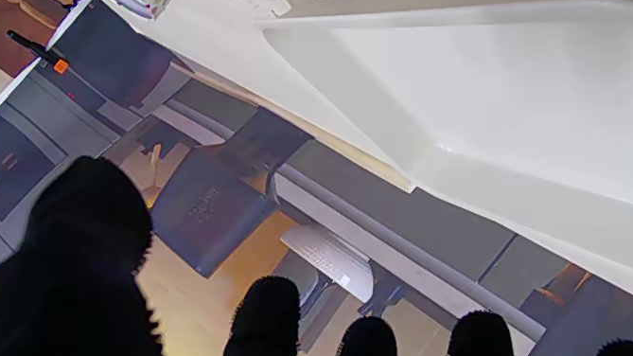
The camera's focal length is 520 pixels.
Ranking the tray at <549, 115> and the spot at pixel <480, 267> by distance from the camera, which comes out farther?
spot at pixel <480, 267>
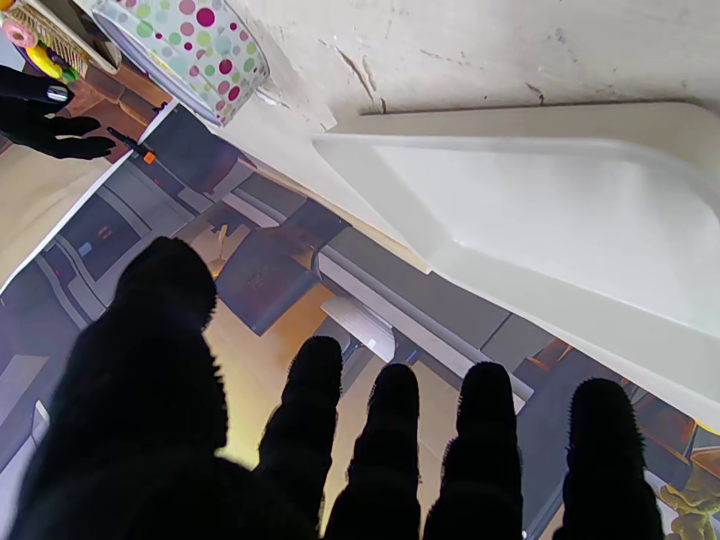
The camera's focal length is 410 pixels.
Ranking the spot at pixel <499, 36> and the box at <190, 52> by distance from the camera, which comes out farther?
box at <190, 52>
